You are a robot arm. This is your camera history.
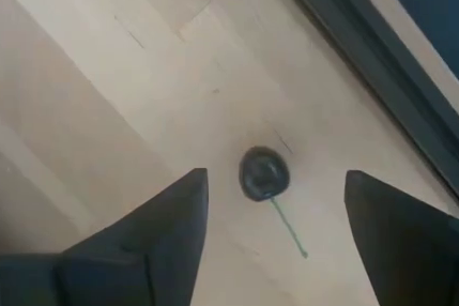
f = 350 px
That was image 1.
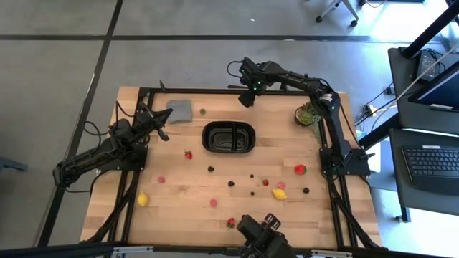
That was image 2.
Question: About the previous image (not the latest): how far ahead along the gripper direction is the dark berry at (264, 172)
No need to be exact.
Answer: 5 cm.

